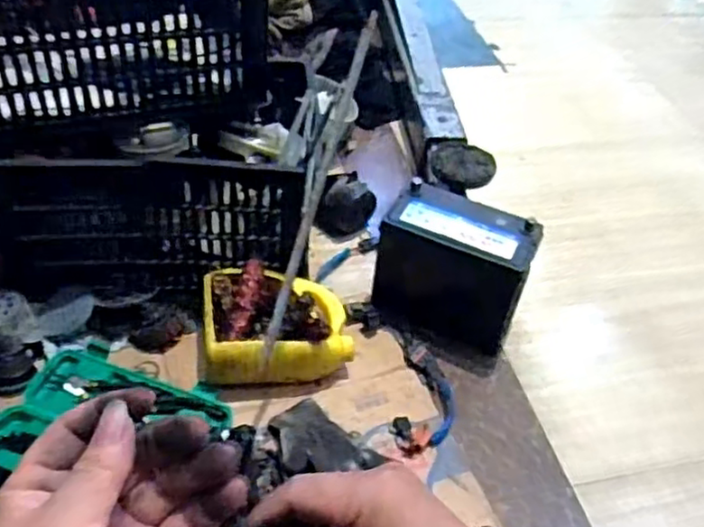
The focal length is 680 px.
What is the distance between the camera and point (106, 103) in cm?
101.4

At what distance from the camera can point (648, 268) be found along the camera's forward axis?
141.2 centimetres

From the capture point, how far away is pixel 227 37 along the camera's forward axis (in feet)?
3.317

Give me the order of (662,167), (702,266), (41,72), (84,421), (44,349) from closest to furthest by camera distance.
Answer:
(84,421) < (41,72) < (44,349) < (702,266) < (662,167)

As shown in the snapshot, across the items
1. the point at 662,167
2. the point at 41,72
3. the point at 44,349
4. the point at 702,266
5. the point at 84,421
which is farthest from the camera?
the point at 662,167

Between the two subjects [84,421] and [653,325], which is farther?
[653,325]

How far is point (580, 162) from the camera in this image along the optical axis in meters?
1.794

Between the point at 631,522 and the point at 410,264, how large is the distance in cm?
49.0

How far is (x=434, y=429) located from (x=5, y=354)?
64.5cm

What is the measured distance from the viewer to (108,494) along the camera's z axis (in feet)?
0.913

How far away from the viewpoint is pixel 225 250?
3.643ft

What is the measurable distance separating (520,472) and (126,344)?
623mm

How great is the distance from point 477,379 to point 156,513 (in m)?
0.864

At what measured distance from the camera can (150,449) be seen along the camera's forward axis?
1.010ft

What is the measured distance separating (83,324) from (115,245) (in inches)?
5.53

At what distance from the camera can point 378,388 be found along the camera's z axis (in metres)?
1.071

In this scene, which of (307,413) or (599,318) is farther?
(599,318)

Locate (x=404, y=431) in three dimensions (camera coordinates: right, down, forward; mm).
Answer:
(77, 246, 993)

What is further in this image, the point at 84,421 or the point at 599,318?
the point at 599,318

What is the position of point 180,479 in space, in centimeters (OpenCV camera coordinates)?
(-7.8, 9.8, 30.7)

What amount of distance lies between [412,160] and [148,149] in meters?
0.638

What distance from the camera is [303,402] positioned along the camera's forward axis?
3.282ft

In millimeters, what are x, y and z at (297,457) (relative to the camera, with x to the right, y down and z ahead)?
(-72, 257, 897)
